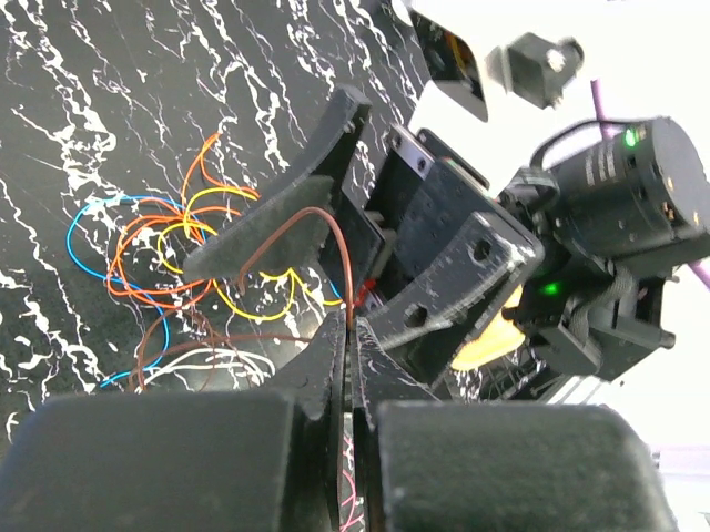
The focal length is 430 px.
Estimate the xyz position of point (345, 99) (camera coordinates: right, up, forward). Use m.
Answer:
(-0.005, 0.080, 0.202)

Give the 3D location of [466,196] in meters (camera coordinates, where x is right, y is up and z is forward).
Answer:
(0.043, 0.028, 0.167)

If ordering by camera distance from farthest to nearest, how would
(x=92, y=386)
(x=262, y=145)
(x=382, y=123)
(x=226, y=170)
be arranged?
1. (x=382, y=123)
2. (x=262, y=145)
3. (x=226, y=170)
4. (x=92, y=386)

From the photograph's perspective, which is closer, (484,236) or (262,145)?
(484,236)

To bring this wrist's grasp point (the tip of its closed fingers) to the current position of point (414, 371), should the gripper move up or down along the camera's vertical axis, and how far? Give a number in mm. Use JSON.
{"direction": "down", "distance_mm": 25}

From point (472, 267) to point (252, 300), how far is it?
36.8cm

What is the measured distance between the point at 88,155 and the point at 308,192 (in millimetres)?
347

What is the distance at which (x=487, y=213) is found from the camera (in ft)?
0.523

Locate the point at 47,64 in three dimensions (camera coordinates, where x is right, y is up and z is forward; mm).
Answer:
(-322, 214, 445)

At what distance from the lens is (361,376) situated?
0.305 ft

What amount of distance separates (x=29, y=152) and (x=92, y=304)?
0.530 ft

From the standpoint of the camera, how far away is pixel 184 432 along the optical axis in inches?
1.29

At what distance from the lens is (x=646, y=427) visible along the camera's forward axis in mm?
764

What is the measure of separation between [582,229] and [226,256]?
17.4 centimetres

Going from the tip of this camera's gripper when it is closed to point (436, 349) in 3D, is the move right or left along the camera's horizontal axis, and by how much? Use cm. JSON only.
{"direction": "right", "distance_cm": 3.5}

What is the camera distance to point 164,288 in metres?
0.439

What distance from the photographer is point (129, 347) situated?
40.8 centimetres

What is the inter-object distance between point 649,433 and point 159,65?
961mm

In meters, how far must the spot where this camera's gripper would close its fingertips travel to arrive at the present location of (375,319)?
0.019

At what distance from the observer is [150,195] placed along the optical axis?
459mm

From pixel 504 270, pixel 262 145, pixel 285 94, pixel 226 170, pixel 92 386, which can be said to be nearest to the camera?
pixel 504 270

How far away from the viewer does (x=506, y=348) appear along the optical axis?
0.576 meters

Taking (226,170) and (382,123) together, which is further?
(382,123)

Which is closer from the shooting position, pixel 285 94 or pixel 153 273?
pixel 153 273

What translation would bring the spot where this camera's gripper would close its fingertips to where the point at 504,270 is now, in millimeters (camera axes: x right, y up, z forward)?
(51, 19, -5)

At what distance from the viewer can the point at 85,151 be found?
1.442ft

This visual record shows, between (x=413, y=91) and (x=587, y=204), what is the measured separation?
1.921ft
